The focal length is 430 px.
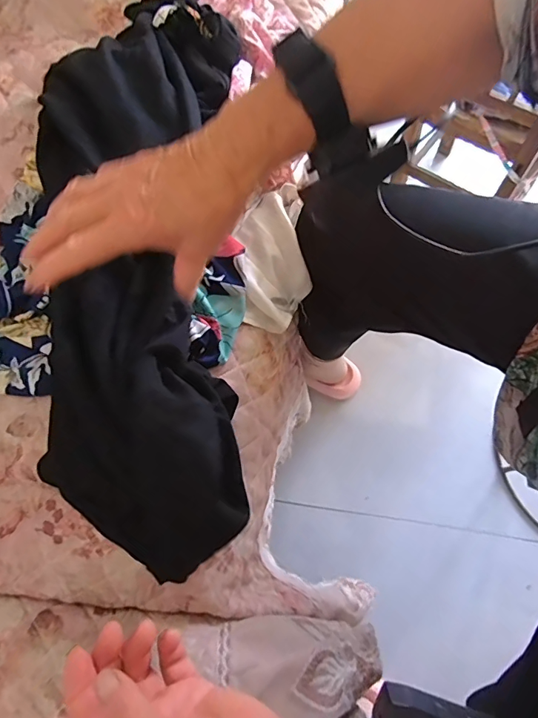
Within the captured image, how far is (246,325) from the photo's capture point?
1.380 ft

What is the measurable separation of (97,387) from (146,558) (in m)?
0.139

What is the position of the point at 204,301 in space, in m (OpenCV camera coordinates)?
(-0.060, -0.055, 0.401)

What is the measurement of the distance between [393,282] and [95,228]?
10.97 inches

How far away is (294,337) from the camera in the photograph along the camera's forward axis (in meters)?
0.503

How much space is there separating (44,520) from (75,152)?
1.054 ft

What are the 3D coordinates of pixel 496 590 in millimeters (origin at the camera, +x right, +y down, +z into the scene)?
(377, 382, 709)

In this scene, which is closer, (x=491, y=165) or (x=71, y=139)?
(x=71, y=139)

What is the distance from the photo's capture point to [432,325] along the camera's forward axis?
0.435m

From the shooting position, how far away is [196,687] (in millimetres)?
283

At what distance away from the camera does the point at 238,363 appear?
40.9 centimetres

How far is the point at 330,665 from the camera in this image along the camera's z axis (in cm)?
34.3

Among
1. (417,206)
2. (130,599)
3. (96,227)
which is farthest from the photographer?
(417,206)

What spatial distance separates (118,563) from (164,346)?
176 mm

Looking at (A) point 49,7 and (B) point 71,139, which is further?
(A) point 49,7

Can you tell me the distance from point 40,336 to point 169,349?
0.138 metres

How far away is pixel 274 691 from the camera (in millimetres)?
323

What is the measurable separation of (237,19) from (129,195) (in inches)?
15.76

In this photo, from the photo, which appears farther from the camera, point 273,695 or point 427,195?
point 427,195

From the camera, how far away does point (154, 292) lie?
37.1 cm

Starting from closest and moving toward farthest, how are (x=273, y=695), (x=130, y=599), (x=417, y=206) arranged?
(x=273, y=695)
(x=130, y=599)
(x=417, y=206)

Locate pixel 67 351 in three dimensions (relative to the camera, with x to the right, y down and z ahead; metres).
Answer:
(-0.167, -0.007, 0.361)

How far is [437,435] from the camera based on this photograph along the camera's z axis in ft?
2.933
